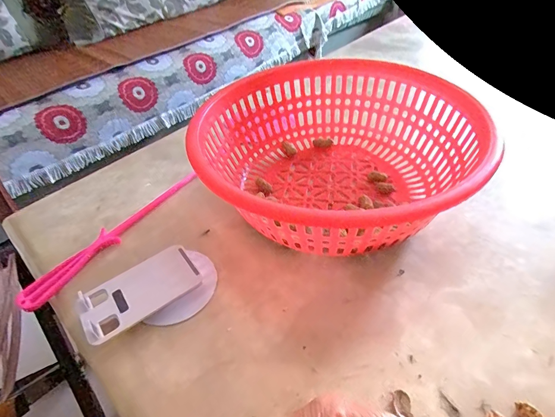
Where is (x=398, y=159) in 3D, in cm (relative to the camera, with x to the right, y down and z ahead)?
(18.0, -7.2, 50.5)

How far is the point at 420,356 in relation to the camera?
0.31m

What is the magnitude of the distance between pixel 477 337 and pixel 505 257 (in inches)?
4.45

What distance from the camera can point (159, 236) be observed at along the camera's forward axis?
429 mm

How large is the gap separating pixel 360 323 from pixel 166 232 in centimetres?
25.7

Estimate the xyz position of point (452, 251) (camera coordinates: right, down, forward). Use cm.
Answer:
(20.2, 5.0, 39.0)

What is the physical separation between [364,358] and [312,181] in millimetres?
253

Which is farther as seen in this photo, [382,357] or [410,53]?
[410,53]

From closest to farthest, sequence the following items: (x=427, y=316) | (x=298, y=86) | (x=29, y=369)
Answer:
(x=427, y=316) < (x=298, y=86) < (x=29, y=369)

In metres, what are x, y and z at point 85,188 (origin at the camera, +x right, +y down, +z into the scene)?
(-0.285, -0.030, 0.504)

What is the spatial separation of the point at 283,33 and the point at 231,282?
1270 millimetres

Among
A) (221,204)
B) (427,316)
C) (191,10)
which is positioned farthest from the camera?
(191,10)

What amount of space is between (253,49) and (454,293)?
1.22m

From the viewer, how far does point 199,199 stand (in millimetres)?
480

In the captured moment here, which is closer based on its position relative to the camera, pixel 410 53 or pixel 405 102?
pixel 405 102

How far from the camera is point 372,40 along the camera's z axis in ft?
3.03

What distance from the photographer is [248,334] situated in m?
0.33

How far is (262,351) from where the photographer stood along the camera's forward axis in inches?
12.60

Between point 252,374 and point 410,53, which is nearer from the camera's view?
point 252,374

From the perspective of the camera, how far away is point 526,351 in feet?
0.99

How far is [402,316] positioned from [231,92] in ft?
1.17

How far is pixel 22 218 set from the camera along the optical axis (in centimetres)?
46.3

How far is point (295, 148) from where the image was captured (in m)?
0.55
